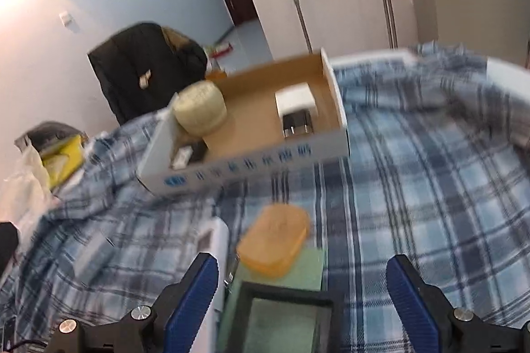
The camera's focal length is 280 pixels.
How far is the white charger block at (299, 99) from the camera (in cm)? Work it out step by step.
Real size ≈ 4.7 cm
Endpoints: (276, 103), (314, 98)
Apparent size = √((314 - 276)² + (103 - 98)²) = 38 px
Depth = focal length · real size / apparent size = 280 · 4.7 / 38 = 34.6 cm
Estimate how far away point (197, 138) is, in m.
0.365
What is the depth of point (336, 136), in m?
0.252
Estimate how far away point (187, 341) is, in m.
0.072
